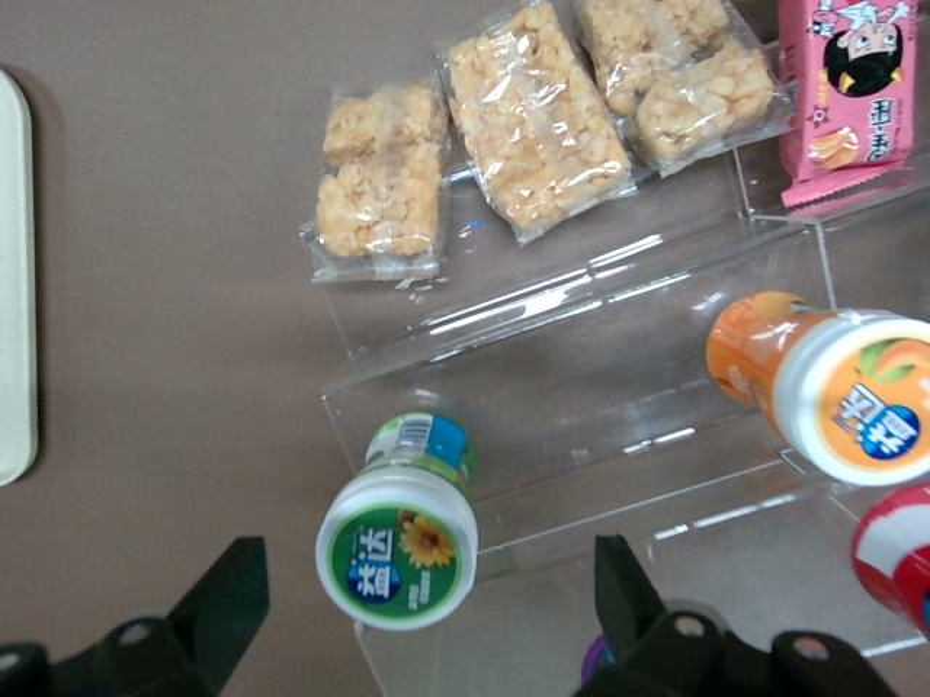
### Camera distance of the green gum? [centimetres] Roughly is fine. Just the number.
18

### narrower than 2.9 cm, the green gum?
No.

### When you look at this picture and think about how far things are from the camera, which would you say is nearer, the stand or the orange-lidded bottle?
orange-lidded bottle

